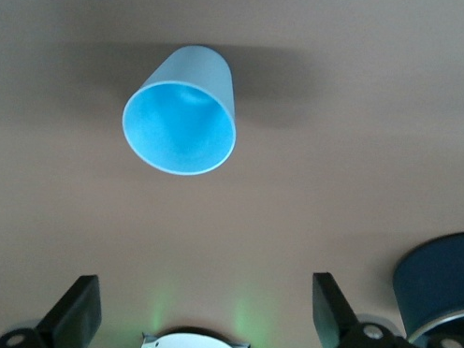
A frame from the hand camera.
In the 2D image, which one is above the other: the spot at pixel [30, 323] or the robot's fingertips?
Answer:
the robot's fingertips
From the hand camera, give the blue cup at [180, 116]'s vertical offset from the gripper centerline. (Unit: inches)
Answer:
2.7 up
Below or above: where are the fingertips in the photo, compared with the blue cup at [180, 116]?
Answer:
below
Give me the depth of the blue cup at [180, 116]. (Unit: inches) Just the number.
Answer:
12.2
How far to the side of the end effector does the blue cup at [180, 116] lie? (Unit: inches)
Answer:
1.3 left
